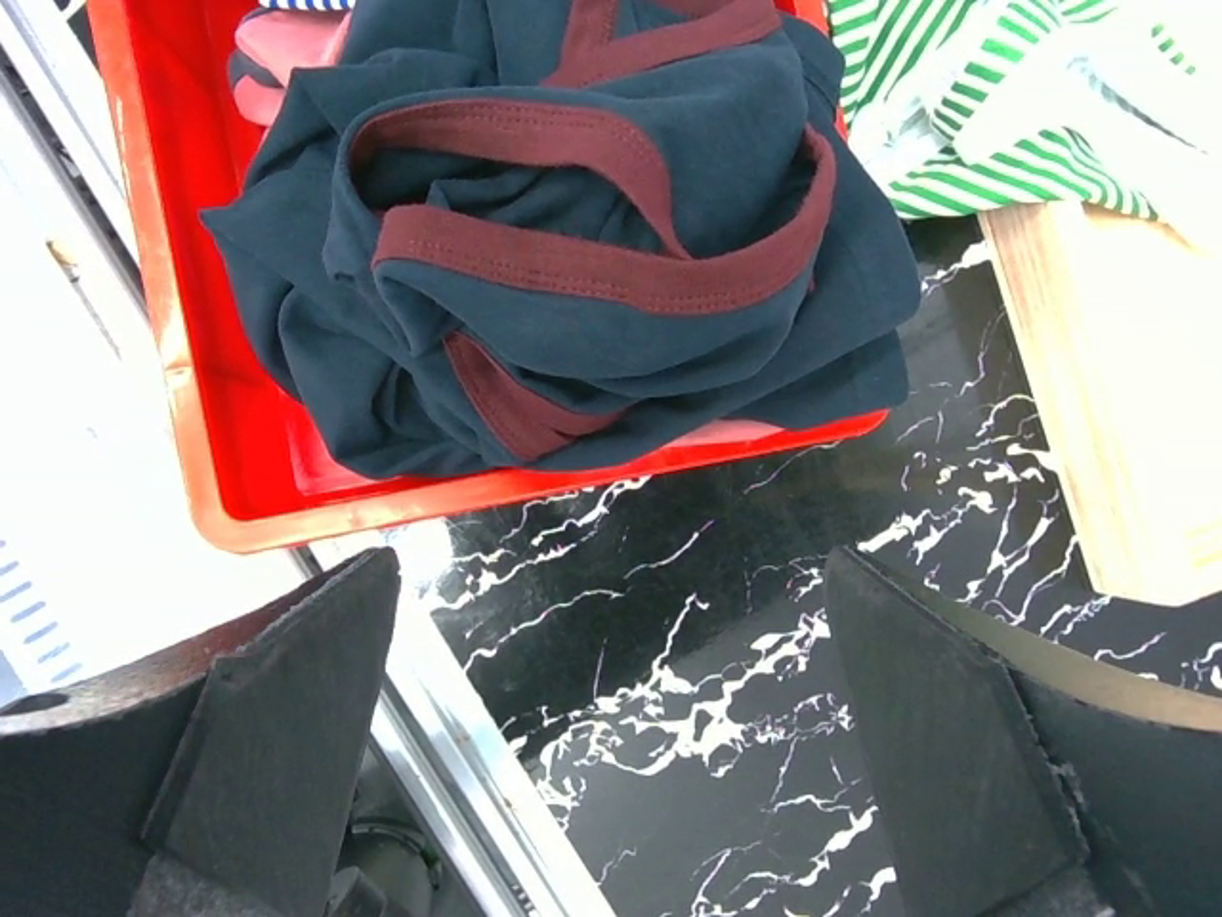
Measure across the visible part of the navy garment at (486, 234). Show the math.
Actual size ≈ 25.1 cm
Opposite edges: (219, 243), (898, 222)
Apparent size = sqrt((898 - 219)^2 + (243 - 222)^2) = 679 px
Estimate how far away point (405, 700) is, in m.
0.372
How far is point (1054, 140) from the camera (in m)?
0.357
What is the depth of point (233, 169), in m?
0.345
